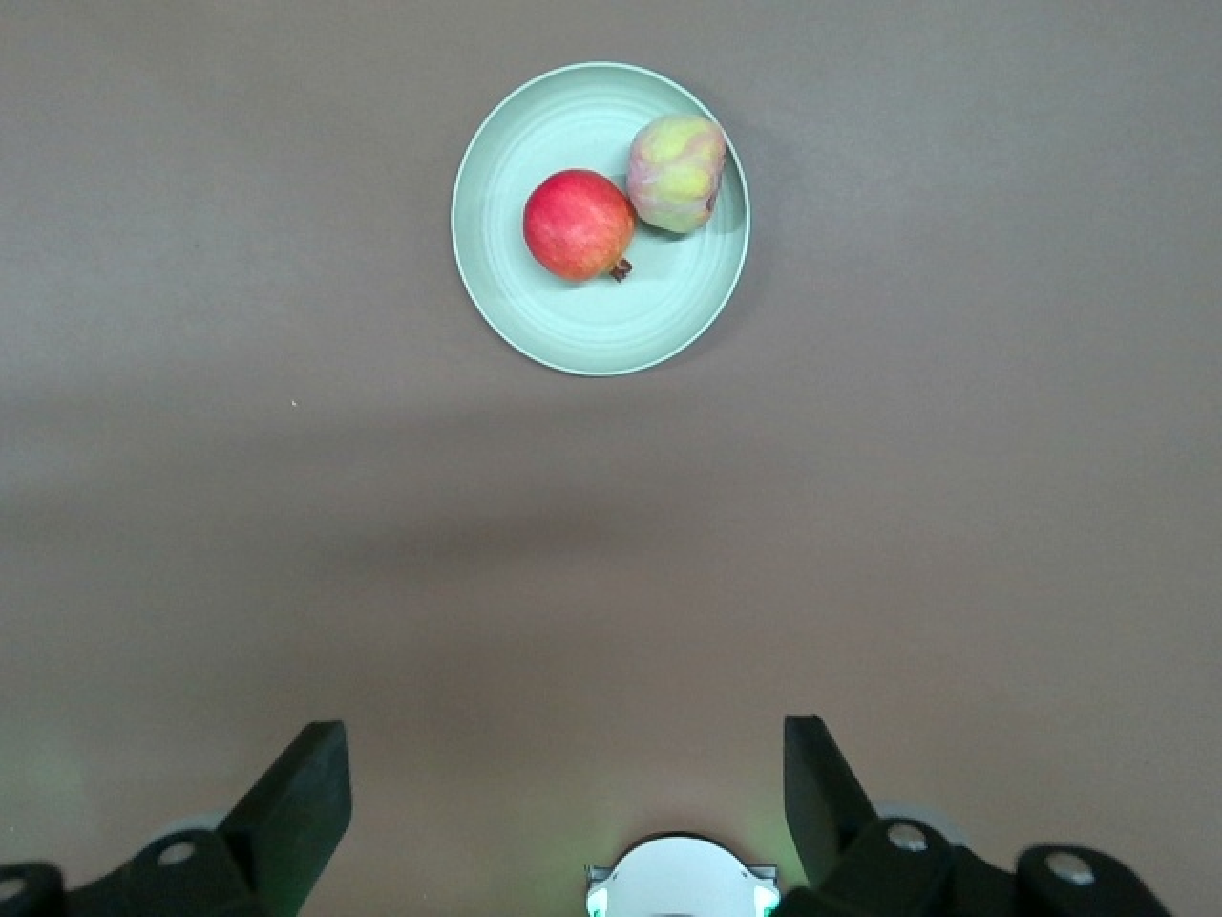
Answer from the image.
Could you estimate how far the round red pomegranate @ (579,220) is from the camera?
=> 20.0 inches
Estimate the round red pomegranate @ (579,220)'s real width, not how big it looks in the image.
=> 3.1 inches
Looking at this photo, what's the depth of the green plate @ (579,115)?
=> 21.8 inches
